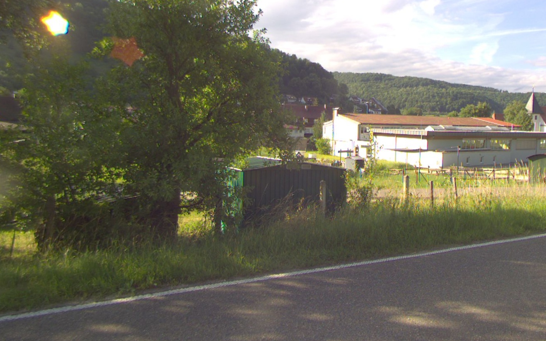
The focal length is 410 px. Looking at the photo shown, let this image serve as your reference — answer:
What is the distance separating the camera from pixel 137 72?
20.7 ft

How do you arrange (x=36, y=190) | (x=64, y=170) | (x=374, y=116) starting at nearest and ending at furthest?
(x=36, y=190)
(x=64, y=170)
(x=374, y=116)

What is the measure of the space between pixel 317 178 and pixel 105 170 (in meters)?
3.89

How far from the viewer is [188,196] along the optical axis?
7469 mm

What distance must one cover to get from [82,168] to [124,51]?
6.23 feet

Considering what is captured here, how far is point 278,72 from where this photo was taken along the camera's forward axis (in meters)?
7.27

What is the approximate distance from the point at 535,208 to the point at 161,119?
7.33 m

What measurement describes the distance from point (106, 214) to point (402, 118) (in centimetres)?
7564

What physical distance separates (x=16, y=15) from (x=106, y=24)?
323 centimetres

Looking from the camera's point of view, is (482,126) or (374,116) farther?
(374,116)

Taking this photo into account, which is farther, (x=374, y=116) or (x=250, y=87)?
(x=374, y=116)

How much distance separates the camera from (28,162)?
6.52m

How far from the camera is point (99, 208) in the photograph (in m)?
6.79

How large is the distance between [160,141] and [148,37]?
147 centimetres

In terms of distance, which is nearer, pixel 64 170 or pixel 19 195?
pixel 19 195

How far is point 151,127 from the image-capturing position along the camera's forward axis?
7.04 metres

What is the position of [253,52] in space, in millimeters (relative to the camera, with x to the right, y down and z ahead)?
(-332, -2009, 7229)

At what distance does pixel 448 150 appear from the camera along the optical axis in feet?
177

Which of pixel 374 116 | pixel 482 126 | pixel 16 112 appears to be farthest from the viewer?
pixel 374 116

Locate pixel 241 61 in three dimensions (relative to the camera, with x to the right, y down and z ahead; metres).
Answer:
(-0.53, -1.78, 6.97)

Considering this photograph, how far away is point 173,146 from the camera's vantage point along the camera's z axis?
6.43 meters

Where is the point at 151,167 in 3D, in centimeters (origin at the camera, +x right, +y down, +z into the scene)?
(-186, -5, 661)

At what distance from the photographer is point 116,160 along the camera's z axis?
5454 mm
